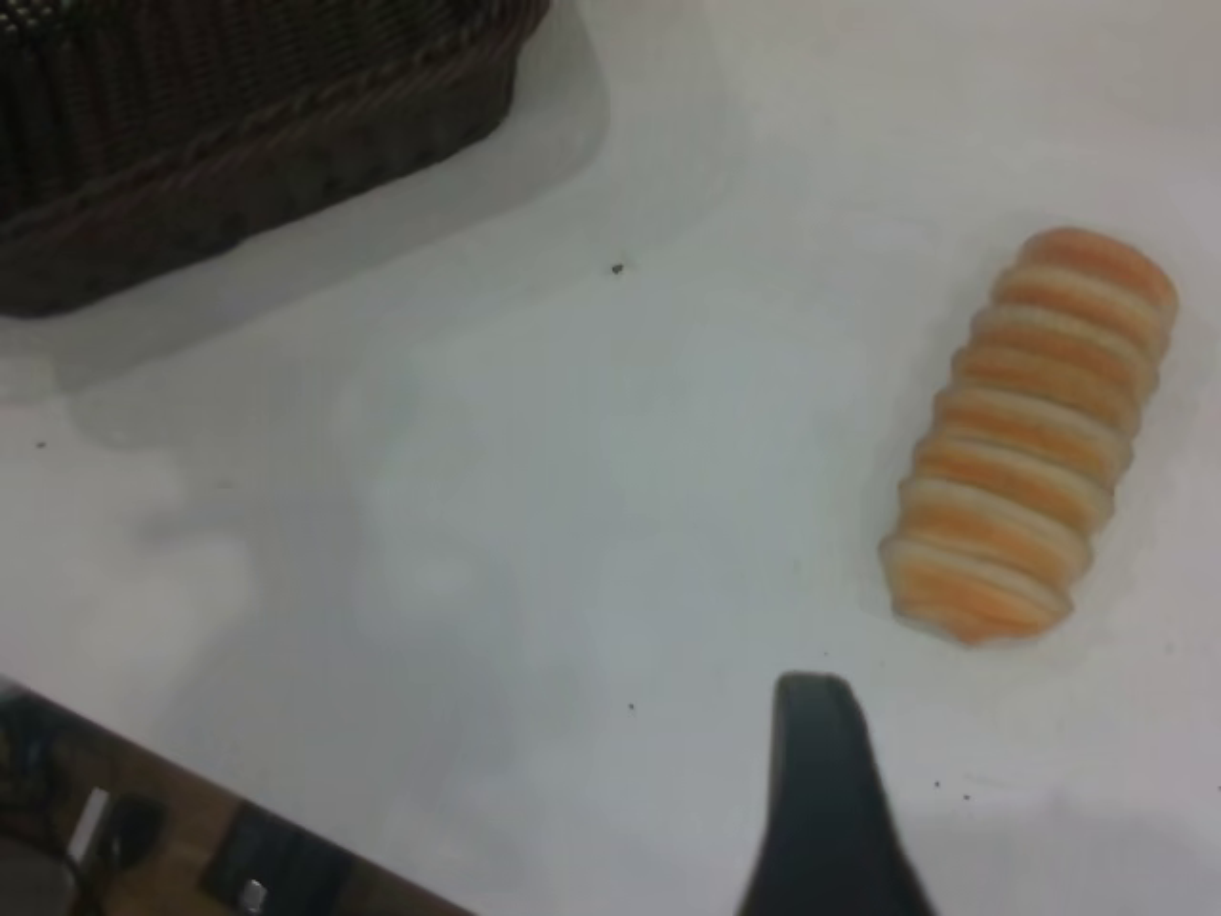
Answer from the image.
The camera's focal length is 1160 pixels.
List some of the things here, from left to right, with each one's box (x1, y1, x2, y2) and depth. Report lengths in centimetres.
dark brown wicker basket: [0, 0, 548, 317]; 50.7 cm
brown bread roll: [881, 229, 1179, 643]; 37.9 cm

